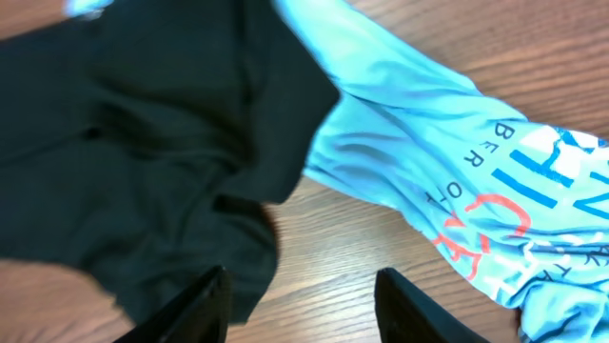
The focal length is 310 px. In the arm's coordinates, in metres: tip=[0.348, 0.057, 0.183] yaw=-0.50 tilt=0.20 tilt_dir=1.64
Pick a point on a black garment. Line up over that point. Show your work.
Black garment: at (167, 98)
Going straight down, the gripper lands at: (326, 156)
Offset right in the image ~ -0.141 m
Offset up in the image ~ 0.049 m
Image right, in the arm's axes = (cos(yaw), sin(yaw)) = (cos(-0.50), sin(-0.50)) = (0.878, -0.479)
Image up, in the arm's axes = (-sin(yaw), cos(yaw)) = (0.479, 0.878)
Move = offset right * image right + offset up * image up = -0.141 * (0.878, -0.479) + 0.049 * (0.479, 0.878) = (-0.100, 0.111) m
Goal = tip + move = (0.348, 0.057) + (-0.100, 0.111) = (0.248, 0.168) m
Distance to move = sqrt((-0.100)**2 + 0.111**2) = 0.149 m
Lined up to begin with (within 0.02 m)? 0.149 >= 0.02, so no
